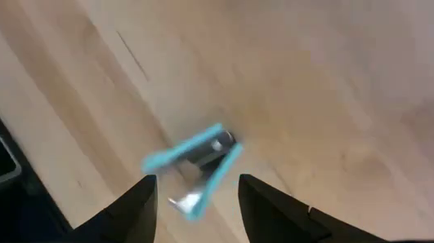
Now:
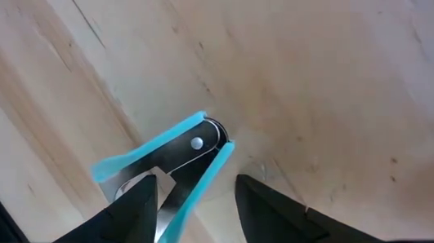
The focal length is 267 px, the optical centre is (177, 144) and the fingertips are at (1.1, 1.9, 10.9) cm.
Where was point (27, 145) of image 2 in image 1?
[80, 148]
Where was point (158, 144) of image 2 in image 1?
[188, 146]
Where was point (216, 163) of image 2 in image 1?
[228, 159]
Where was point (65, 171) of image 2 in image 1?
[110, 169]
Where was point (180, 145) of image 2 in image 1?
[204, 147]
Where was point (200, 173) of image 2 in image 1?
[215, 166]
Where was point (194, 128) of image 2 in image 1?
[214, 135]
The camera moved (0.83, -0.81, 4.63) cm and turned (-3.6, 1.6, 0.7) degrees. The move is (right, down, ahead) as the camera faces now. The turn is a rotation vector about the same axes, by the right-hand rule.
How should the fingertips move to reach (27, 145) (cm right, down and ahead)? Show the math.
Same point in image 1: (80, 148)
Lens distortion: small
With the camera's turn undone = (80, 148) rotated by (3.6, -1.6, -0.7) degrees = (71, 132)
Disparity in x = 71 - 27 = 44 px
Pixels from centre = 71 - 177 = -106 px
Depth = (focal length * move right - pixels from centre * move ahead) / disparity = (267 * 0.83 - (-106) * 4.63) / 44 = (221.61 - (-490.78)) / 44 = 712.39 / 44 = 16.2 cm
Right of the camera = (x - centre x) * depth / focal length = (27 - 177) * 16.2 / 267 = -9.1 cm
Down from the camera = (y - centre y) * depth / focal length = (145 - 144) * 16.2 / 267 = 0.1 cm
From the fingertips = (right, down, depth) - fingertips = (-9.1, 0.1, 16.2) - (1.1, 1.9, 10.9) = (-10.2, -1.8, 5.3) cm
Would closing now pinch that exact spot? no
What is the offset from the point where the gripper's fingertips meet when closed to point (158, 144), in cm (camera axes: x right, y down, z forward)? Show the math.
Same point in image 1: (188, 146)
Lens distortion: small
With the camera's turn undone = (188, 146) rotated by (3.6, -1.6, -0.7) degrees = (180, 129)
Disparity in x = 180 - 158 = 22 px
Pixels from centre = 180 - 177 = 3 px
Depth = (focal length * move right - pixels from centre * move ahead) / disparity = (267 * 0.83 - 3 * 4.63) / 22 = (221.61 - 13.89) / 22 = 207.72 / 22 = 9.4 cm
Right of the camera = (x - centre x) * depth / focal length = (158 - 177) * 9.4 / 267 = -0.7 cm
Down from the camera = (y - centre y) * depth / focal length = (144 - 144) * 9.4 / 267 = 0.0 cm
From the fingertips = (right, down, depth) - fingertips = (-0.7, 0.0, 9.4) - (1.1, 1.9, 10.9) = (-1.8, -1.9, -1.5) cm
Would closing now pinch that exact spot? no
